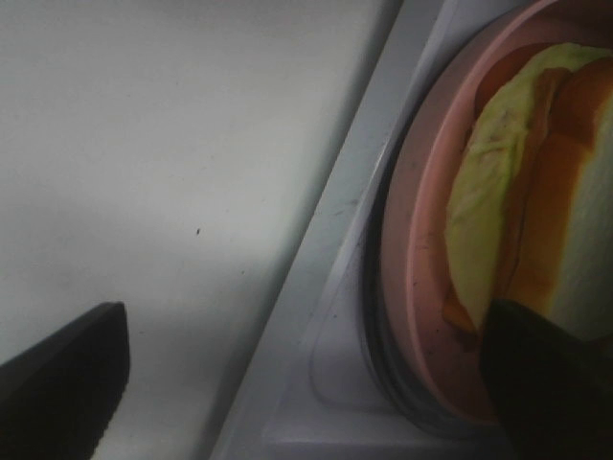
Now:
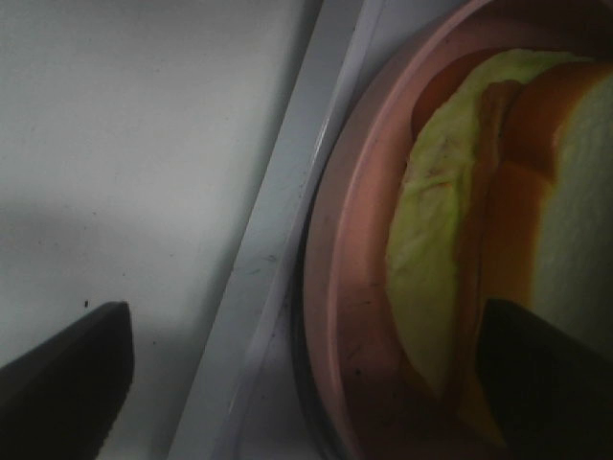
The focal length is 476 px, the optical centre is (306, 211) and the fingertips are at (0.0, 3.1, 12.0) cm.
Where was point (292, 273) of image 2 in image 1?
[367, 216]
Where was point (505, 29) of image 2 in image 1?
[558, 26]
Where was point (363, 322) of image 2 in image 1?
[420, 263]
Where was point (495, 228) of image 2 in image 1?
[540, 187]
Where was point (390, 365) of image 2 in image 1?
[437, 302]
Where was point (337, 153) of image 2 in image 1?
[422, 115]
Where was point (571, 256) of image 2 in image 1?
[599, 215]
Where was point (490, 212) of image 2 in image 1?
[537, 174]
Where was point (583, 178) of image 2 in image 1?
out of view
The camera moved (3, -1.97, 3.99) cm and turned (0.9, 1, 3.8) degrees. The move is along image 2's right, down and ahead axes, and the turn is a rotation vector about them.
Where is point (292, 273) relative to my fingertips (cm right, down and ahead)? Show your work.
Same point in image 1: (367, 216)
Lens distortion: small
With the camera's turn undone = (367, 216) rotated by (-0.9, -1, -3.8) degrees = (359, 220)
Shift in x = 359 - 292 = 67 px
Pixels from centre = 359 - 306 = 53 px
Depth = (focal length * move right - pixels from centre * move ahead) / shift = (476 * 3 - 53 * 3.99) / 67 = (1428 - 211.47) / 67 = 1216.53 / 67 = 18.2 cm
Right of the camera = (x - centre x) * depth / focal length = (292 - 306) * 18.2 / 476 = -0.5 cm
Down from the camera = (y - centre y) * depth / focal length = (273 - 211) * 18.2 / 476 = 2.4 cm
From the fingertips = (right, down, depth) - fingertips = (-0.5, 2.4, 18.2) - (0.0, 3.1, 12.0) = (-0.5, -0.7, 6.2) cm
Between the fingers? no
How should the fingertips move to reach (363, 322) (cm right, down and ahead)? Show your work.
Same point in image 1: (420, 263)
Lens distortion: small
With the camera's turn undone = (420, 263) rotated by (-0.9, -1, -3.8) degrees = (415, 263)
Shift in y = 263 - 322 = -59 px
Pixels from centre = 263 - 211 = 52 px
Depth = (focal length * move down - pixels from centre * move ahead) / shift = (476 * (-1.97) - 52 * 3.99) / (-59) = (-937.72 - 207.48) / (-59) = -1145.2 / (-59) = 19.4 cm
Right of the camera = (x - centre x) * depth / focal length = (363 - 306) * 19.4 / 476 = 2.3 cm
Down from the camera = (y - centre y) * depth / focal length = (322 - 211) * 19.4 / 476 = 4.5 cm
From the fingertips = (right, down, depth) - fingertips = (2.3, 4.5, 19.4) - (0.0, 3.1, 12.0) = (2.3, 1.4, 7.4) cm
Between the fingers? no
